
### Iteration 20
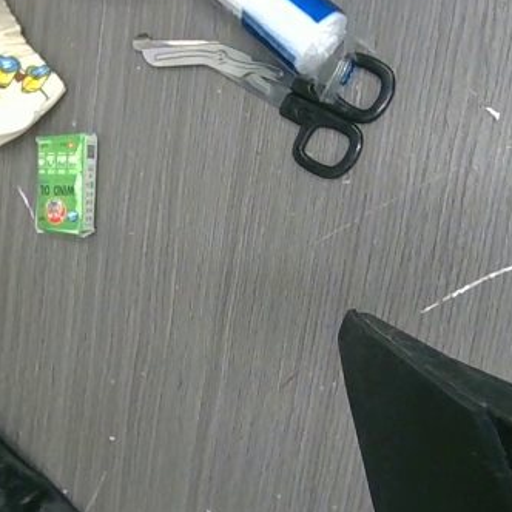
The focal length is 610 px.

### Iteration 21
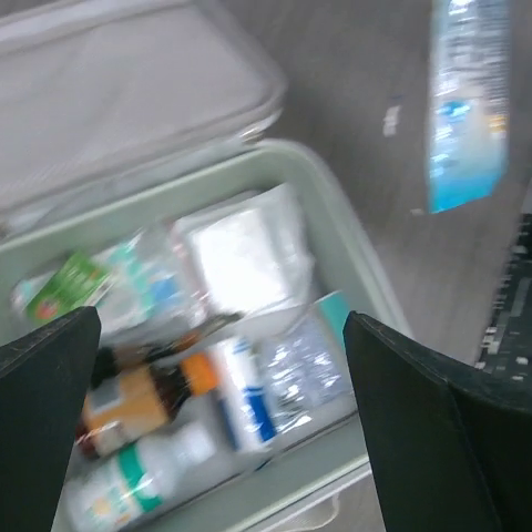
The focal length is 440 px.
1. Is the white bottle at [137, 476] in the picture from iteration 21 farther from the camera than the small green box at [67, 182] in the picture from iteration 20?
Nope
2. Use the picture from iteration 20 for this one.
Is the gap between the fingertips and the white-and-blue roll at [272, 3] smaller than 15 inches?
Yep
